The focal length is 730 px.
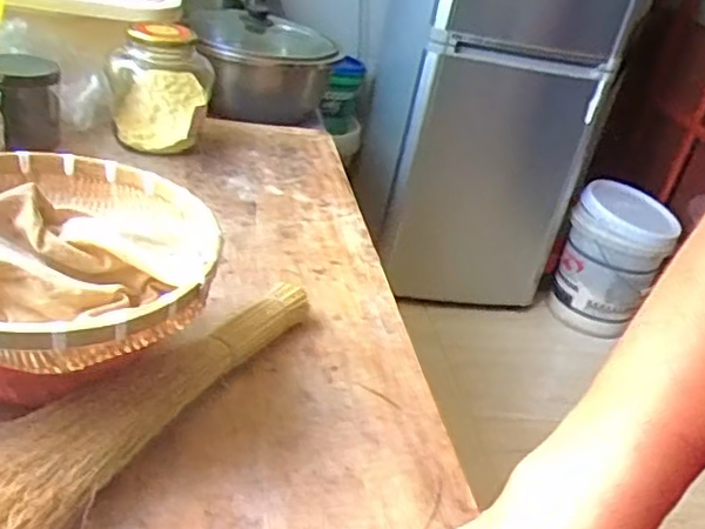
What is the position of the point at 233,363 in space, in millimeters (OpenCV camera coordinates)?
(-90, 75, 550)

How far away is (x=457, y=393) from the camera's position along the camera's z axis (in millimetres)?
2013

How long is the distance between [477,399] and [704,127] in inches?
42.84

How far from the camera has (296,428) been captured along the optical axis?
0.53 m

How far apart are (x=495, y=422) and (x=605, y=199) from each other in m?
0.87

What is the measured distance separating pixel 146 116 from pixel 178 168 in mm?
93

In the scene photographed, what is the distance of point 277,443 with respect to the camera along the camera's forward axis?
1.678 feet

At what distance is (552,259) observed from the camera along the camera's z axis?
2.34 metres

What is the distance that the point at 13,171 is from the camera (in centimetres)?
55.4

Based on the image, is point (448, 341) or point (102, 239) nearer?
point (102, 239)

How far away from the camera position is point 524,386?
2.18m

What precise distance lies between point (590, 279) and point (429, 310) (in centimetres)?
52.2

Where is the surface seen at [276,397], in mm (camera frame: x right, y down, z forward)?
(-58, 101, 555)

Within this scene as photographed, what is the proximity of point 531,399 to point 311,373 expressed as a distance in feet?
5.46

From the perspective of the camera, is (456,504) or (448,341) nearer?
(456,504)

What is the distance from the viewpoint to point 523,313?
2.40 meters

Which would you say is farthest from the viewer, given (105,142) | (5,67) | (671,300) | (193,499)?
(105,142)

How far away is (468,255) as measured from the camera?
223.0 centimetres

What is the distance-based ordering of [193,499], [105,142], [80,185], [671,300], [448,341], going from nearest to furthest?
[671,300] < [193,499] < [80,185] < [105,142] < [448,341]

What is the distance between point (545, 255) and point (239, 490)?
6.450ft

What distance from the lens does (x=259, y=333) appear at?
22.94 inches

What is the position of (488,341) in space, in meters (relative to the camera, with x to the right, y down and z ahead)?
(0.425, 0.241, 2.286)

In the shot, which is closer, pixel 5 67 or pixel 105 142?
pixel 5 67
